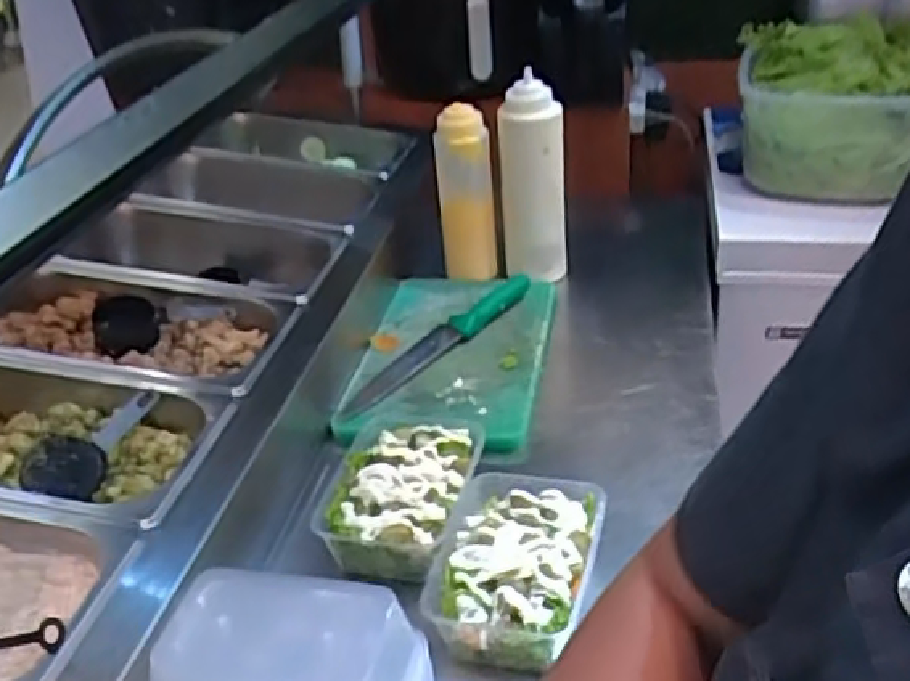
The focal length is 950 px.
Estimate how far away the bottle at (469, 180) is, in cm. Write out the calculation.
Edges: (459, 102), (471, 279)
Physical size ≈ 22.9 cm
Size in pixels = sqrt((471 - 459)^2 + (279 - 102)^2) = 177 px
Distance = focal length * physical size / size in pixels = 950 * 22.9 / 177 = 122.9 cm
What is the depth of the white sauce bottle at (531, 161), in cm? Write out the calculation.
Edges: (528, 65), (533, 279)
Physical size ≈ 27.4 cm
Size in pixels = sqrt((533 - 528)^2 + (279 - 65)^2) = 214 px
Distance = focal length * physical size / size in pixels = 950 * 27.4 / 214 = 121.6 cm
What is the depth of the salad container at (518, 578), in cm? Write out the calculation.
Edges: (535, 475), (483, 665)
Physical size ≈ 15.5 cm
Size in pixels = sqrt((535 - 483)^2 + (665 - 475)^2) = 197 px
Distance = focal length * physical size / size in pixels = 950 * 15.5 / 197 = 74.7 cm
